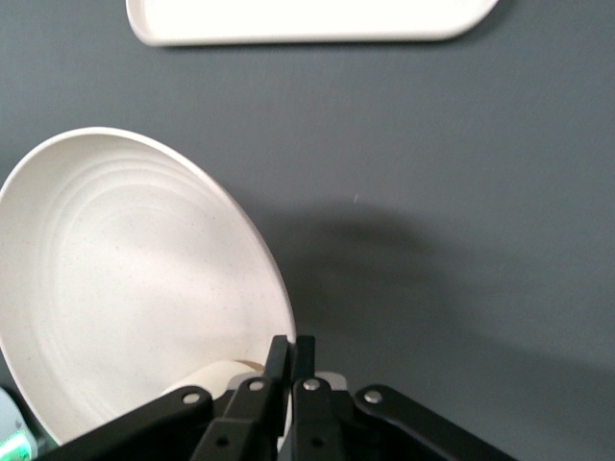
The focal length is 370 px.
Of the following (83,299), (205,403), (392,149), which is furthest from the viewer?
(392,149)

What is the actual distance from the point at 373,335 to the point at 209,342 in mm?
145

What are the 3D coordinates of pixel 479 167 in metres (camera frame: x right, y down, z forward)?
(0.106, -0.041, 0.233)

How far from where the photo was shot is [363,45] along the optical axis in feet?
0.82

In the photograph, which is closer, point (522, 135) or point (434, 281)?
point (522, 135)

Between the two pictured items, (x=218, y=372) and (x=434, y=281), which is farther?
(x=434, y=281)

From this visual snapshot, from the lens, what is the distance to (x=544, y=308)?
233mm

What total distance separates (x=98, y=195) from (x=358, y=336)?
0.687ft

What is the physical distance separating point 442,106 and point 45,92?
418 millimetres

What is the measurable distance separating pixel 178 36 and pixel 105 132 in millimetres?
196

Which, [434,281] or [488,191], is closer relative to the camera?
[488,191]

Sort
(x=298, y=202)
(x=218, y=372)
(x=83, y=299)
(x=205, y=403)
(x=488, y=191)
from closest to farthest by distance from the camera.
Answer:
(x=205, y=403)
(x=218, y=372)
(x=83, y=299)
(x=488, y=191)
(x=298, y=202)

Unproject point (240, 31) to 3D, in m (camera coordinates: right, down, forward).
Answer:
(-0.053, -0.154, 0.282)

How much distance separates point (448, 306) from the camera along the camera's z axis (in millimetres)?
260

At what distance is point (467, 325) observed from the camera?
0.842ft

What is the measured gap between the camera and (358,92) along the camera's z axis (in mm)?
257

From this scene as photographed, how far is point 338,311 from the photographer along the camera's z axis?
300 millimetres

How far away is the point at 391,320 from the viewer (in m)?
0.28

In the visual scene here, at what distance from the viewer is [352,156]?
268 mm

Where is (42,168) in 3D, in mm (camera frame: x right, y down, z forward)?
(-123, -29, 169)

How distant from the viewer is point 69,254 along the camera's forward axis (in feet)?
0.65

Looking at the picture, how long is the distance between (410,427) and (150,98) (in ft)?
1.14

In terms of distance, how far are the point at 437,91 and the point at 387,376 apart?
212 millimetres
